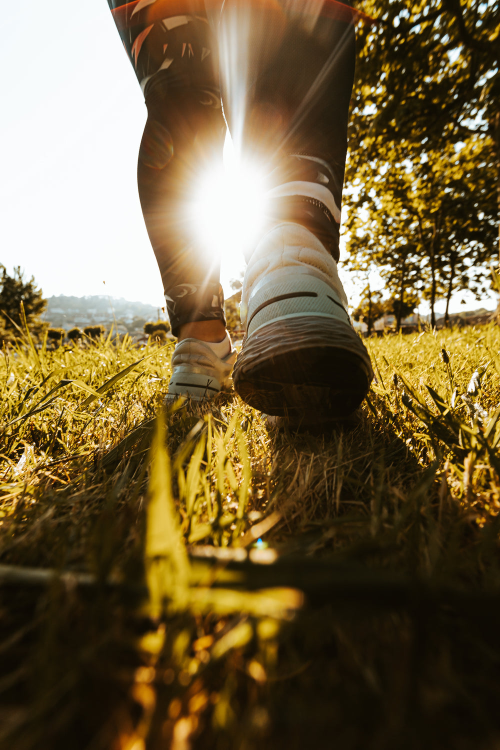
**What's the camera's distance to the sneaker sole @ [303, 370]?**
roughly 26.9cm

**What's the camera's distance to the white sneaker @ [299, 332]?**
roughly 27.0cm

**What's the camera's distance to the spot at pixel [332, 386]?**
roughly 27.1cm

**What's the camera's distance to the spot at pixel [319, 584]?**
roughly 21.2cm

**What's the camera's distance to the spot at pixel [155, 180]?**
roughly 34.1cm

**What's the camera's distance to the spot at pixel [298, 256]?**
roughly 29.7cm

